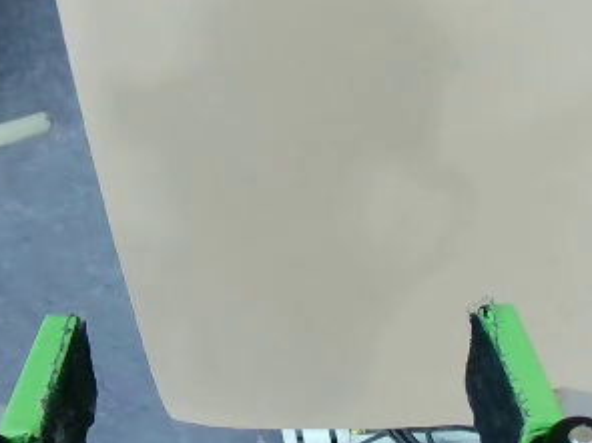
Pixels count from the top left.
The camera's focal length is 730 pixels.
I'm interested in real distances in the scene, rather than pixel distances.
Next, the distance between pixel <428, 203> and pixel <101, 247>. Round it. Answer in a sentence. The direct distance between pixel <428, 203> and pixel <101, 247> works out to 115 centimetres.
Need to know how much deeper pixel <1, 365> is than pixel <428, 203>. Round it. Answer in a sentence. Compared with pixel <428, 203>, pixel <1, 365> is farther from the lens by 128 centimetres.
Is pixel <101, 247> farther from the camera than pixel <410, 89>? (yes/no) yes
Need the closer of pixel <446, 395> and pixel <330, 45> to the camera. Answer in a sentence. Of pixel <446, 395> and pixel <330, 45>, the camera is closer to pixel <330, 45>.
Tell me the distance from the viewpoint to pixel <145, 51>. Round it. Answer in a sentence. The distance from the camera to pixel <145, 51> is 35 centimetres.
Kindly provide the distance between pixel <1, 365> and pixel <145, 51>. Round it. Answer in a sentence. distance from pixel <1, 365> to pixel <145, 51> is roughly 149 centimetres
